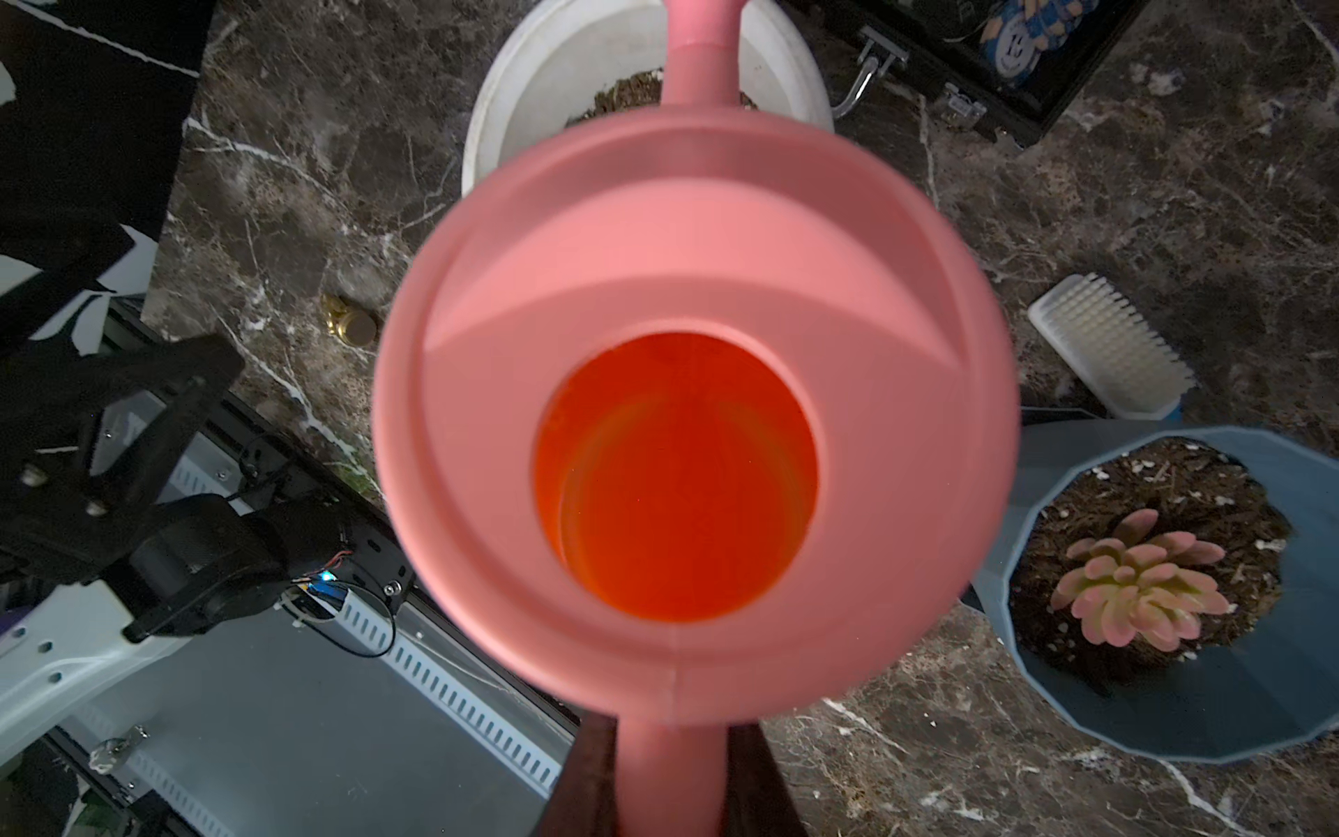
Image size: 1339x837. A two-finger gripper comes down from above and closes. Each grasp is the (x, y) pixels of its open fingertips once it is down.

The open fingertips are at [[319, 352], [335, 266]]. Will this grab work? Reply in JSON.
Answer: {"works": false, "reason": "slips"}

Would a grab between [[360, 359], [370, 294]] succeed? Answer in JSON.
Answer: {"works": true}

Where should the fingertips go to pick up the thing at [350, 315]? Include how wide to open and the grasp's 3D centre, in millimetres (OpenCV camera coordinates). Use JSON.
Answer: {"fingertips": [[345, 347], [353, 290]], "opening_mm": 48, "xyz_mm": [-275, -91, 411]}

